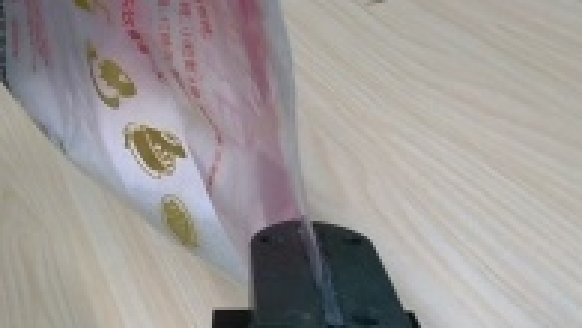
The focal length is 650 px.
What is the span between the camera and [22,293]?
33.7 cm

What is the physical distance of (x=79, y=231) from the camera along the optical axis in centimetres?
36.9

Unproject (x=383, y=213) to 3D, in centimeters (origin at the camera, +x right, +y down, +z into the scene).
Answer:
(4.8, 2.7, 34.5)

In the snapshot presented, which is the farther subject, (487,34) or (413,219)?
(487,34)

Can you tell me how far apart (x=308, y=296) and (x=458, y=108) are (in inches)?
13.32

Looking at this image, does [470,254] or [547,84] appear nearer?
[470,254]

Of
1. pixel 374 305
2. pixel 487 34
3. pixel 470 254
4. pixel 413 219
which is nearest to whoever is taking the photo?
pixel 374 305

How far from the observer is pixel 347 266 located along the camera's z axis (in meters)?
0.093

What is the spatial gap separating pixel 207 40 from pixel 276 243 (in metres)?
0.037

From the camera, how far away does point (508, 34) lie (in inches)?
18.12

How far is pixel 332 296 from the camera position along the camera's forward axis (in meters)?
0.085

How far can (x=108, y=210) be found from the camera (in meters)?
0.379

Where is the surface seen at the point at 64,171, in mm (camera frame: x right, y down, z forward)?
(-149, 5, 417)

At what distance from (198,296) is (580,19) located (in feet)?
1.061

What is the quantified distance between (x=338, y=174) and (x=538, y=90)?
135 millimetres

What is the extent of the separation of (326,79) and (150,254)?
18.1 cm

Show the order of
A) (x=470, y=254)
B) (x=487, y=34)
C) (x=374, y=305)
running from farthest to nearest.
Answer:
(x=487, y=34) → (x=470, y=254) → (x=374, y=305)

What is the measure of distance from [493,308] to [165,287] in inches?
6.24

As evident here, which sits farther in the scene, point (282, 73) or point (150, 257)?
point (150, 257)

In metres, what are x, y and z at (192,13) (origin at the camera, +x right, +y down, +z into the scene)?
(-0.017, -0.025, 0.113)

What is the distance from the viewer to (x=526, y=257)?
30.8 centimetres

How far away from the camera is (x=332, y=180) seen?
37.3cm

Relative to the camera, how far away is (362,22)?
1.657 ft
